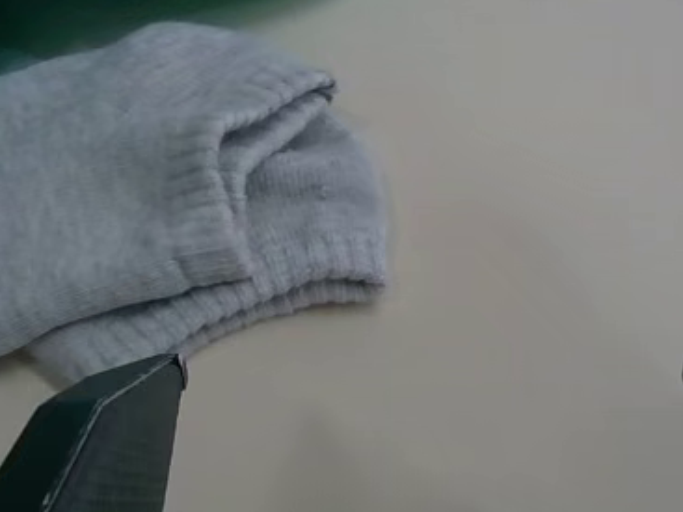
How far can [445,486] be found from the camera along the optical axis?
129 mm

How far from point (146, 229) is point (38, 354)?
0.04 metres

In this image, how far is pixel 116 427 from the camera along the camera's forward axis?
2.94 inches

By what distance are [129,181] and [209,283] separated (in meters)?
0.03

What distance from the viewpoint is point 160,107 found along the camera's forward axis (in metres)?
0.16

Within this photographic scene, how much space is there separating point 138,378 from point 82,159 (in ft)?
0.29

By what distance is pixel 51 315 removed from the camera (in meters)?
0.14

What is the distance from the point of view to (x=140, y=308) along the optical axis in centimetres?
14.9

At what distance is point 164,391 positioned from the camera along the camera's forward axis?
0.09 meters

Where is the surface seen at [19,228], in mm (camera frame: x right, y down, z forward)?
(-67, -6, 153)

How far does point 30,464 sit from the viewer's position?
6.6 centimetres

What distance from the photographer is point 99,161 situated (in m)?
0.16

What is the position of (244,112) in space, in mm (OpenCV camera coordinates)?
(-20, -29, 155)

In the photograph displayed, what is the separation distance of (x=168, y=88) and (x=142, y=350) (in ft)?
0.19

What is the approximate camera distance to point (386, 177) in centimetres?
17.9

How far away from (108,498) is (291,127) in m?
0.11

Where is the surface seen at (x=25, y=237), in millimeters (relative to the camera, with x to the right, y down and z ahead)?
(-65, -4, 152)

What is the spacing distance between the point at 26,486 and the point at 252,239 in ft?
0.31
